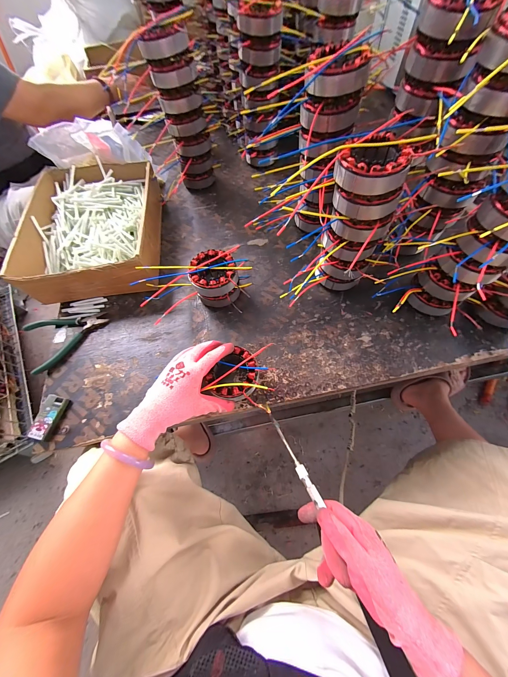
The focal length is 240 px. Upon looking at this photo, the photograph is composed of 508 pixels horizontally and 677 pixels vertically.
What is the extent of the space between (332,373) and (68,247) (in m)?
0.583

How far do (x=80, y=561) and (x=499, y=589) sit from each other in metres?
0.519

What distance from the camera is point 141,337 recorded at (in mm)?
451

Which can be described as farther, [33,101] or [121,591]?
[33,101]

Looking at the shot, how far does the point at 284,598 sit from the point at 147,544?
239 mm

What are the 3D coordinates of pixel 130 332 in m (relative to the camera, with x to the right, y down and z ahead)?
(-0.236, -0.011, 0.457)

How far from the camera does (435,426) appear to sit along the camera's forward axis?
59.6 centimetres

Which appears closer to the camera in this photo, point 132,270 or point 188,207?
point 132,270

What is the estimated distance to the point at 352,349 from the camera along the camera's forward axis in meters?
0.420

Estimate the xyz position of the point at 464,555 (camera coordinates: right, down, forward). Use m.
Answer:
(0.307, 0.317, 0.351)

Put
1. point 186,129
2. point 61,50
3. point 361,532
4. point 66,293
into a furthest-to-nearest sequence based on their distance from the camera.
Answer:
point 61,50 > point 186,129 > point 66,293 > point 361,532

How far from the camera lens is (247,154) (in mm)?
646

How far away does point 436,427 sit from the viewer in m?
0.591

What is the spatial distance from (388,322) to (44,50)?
1529 millimetres

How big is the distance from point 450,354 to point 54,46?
160.8 centimetres

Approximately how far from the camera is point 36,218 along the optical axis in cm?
48.9

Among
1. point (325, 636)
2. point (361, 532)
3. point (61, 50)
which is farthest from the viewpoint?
point (61, 50)

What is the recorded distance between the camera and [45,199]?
0.517 metres

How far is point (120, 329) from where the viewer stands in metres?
0.460

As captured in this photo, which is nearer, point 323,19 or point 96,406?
point 96,406

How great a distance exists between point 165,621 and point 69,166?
0.837 metres

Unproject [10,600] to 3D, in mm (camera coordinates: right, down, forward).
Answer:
(-232, 250, 229)

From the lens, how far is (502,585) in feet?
1.047
